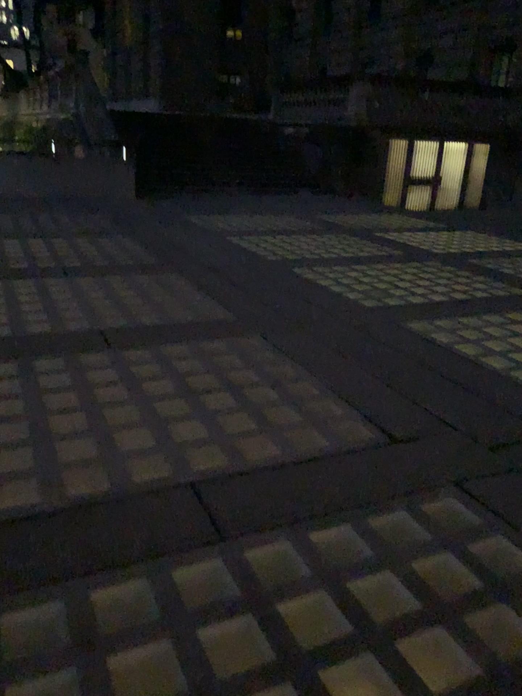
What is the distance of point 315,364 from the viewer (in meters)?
3.95

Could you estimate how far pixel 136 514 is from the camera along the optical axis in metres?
2.29

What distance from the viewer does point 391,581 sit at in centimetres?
203

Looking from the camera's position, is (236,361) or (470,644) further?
(236,361)

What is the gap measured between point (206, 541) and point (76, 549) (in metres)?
0.47

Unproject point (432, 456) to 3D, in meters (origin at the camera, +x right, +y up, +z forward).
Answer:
(0.85, -0.57, 2.85)

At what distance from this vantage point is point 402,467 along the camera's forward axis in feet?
8.98

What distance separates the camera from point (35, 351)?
3.82 m

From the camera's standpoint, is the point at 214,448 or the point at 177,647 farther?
the point at 214,448

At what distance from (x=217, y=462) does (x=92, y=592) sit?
932 millimetres

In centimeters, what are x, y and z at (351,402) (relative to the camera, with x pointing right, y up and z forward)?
(54, -37, 342)

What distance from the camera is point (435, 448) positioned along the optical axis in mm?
2926

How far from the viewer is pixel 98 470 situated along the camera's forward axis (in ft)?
8.43

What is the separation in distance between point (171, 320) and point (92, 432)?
71.1 inches

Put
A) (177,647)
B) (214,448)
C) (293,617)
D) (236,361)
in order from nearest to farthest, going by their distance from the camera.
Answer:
(177,647) → (293,617) → (214,448) → (236,361)

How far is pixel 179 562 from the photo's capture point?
6.73ft

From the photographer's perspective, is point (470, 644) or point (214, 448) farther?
point (214, 448)

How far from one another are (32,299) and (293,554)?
139 inches

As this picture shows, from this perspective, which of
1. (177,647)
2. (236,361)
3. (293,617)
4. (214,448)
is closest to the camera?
(177,647)

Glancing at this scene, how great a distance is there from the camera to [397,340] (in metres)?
4.58

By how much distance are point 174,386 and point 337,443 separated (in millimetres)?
1076

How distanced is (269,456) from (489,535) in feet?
3.33

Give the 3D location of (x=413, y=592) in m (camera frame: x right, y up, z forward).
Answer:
(0.53, -0.87, 1.99)
